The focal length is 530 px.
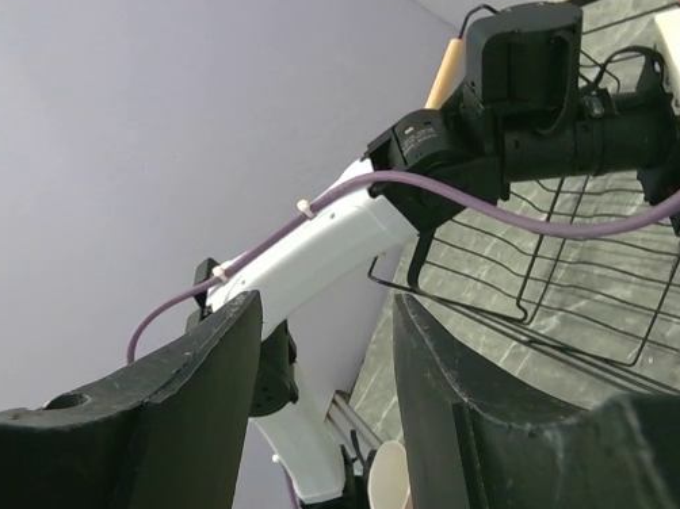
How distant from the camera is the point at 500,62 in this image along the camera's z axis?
1.034ft

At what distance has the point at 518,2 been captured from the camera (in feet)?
2.69

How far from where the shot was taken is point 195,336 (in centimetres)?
10.8

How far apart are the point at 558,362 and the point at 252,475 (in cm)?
63.8

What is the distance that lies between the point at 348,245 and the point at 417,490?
30.6 centimetres

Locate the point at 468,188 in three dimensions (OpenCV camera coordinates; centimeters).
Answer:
(8.7, -4.5, 35.8)

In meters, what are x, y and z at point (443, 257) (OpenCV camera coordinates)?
(0.160, 0.005, 0.822)

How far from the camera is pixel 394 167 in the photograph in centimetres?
37.0

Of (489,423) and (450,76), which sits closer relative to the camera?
(489,423)

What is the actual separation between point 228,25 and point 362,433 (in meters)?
0.70

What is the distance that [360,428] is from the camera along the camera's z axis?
2.867ft

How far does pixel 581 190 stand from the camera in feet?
1.96

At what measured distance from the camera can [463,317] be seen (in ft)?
2.39

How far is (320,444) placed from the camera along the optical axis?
58.4cm

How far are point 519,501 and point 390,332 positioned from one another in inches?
33.72

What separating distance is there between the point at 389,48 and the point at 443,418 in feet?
3.14

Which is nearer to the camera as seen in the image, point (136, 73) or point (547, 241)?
point (547, 241)

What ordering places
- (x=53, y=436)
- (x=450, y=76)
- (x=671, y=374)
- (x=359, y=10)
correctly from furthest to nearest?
(x=359, y=10)
(x=450, y=76)
(x=671, y=374)
(x=53, y=436)

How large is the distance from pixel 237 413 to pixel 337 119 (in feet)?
2.80

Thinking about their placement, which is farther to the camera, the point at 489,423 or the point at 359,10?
the point at 359,10

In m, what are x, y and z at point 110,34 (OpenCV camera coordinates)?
(-0.349, -0.335, 0.793)

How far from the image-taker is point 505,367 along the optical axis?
2.057 ft

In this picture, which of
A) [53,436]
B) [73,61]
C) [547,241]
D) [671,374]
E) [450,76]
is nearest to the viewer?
[53,436]
